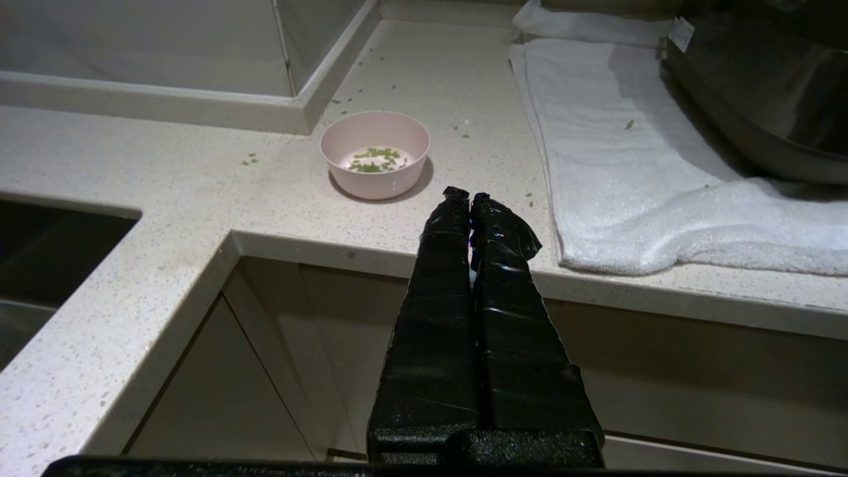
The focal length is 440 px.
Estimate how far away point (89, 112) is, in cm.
59.6
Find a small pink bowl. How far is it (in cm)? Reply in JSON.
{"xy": [375, 128], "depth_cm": 52.3}
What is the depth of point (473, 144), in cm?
55.0
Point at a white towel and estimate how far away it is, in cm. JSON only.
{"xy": [660, 203], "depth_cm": 46.7}
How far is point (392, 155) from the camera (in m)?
0.53
